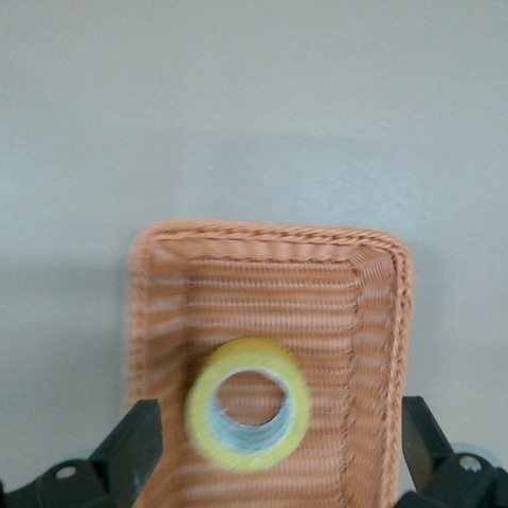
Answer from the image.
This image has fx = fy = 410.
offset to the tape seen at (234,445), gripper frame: 57 mm to the left, 142 mm down, 204 mm forward
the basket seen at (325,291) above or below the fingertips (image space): above
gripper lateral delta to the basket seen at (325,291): 30 mm to the right
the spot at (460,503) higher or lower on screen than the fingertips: lower
